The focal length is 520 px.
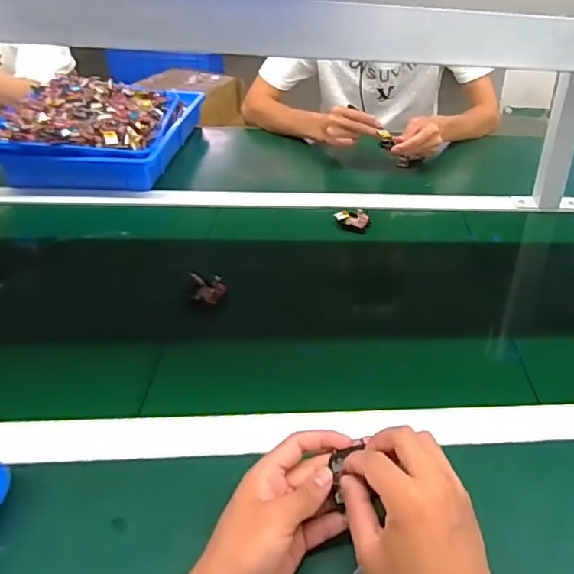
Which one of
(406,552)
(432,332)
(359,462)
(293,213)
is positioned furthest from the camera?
(432,332)

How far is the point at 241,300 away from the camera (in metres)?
1.44

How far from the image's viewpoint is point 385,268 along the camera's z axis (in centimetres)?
127.4

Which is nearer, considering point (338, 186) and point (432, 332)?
point (338, 186)

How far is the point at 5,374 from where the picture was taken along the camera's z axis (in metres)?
1.91

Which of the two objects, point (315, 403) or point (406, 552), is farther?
point (315, 403)

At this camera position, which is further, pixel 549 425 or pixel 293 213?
pixel 293 213

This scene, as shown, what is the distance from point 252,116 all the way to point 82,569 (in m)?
0.82

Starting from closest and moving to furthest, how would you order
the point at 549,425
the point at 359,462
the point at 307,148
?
the point at 359,462 < the point at 549,425 < the point at 307,148

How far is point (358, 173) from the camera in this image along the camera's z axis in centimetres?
100.5

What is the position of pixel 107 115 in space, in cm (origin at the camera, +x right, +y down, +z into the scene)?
(-30.5, -30.8, 95.1)

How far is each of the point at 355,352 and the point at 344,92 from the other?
0.69 meters

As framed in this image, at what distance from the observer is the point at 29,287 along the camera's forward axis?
1347 mm

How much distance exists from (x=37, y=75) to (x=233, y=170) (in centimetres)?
43.4

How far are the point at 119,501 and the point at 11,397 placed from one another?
1600mm

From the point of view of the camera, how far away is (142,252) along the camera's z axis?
139.6 centimetres

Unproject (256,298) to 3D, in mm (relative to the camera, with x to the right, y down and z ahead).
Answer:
(-63, 16, 1437)

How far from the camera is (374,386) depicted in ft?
2.06

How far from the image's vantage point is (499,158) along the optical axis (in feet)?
3.49

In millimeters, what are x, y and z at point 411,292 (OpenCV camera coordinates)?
(315, 9, 1272)

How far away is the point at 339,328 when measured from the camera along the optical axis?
132.3 cm

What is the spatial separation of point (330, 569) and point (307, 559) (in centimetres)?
2.0

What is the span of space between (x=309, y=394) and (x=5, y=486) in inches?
10.88
